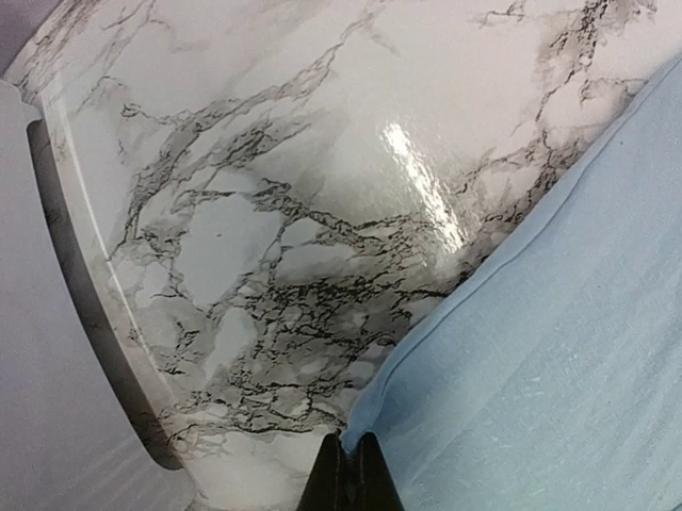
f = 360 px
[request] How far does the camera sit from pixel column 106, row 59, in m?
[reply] Depth: 0.16 m.
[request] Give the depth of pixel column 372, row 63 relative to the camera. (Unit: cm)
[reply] About 14 cm from the camera.
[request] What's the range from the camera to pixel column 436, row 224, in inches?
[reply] Roughly 6 in.
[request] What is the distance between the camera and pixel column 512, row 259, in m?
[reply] Roughly 0.13 m from the viewpoint.
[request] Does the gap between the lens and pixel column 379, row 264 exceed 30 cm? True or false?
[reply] False.
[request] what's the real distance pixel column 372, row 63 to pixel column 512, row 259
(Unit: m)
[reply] Somewhere around 0.10 m.
